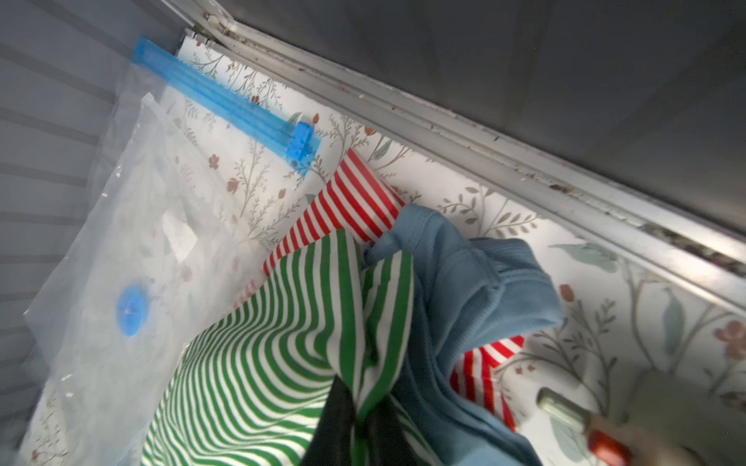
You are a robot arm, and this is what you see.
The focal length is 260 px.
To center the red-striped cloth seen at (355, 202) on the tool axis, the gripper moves 5 millimeters left and 22 millimeters up.
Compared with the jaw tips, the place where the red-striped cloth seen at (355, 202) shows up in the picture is higher.
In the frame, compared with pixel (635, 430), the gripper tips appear higher.
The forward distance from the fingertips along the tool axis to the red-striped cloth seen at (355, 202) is 108 millimeters.
